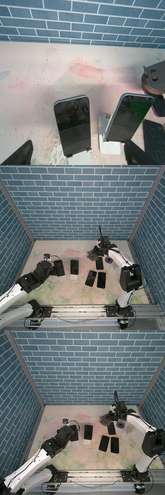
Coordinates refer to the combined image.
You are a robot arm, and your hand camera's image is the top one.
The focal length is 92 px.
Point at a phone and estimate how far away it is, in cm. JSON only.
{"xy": [72, 125], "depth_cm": 19.7}
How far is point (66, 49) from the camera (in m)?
0.51
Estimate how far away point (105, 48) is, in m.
0.55
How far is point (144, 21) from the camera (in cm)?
49.8
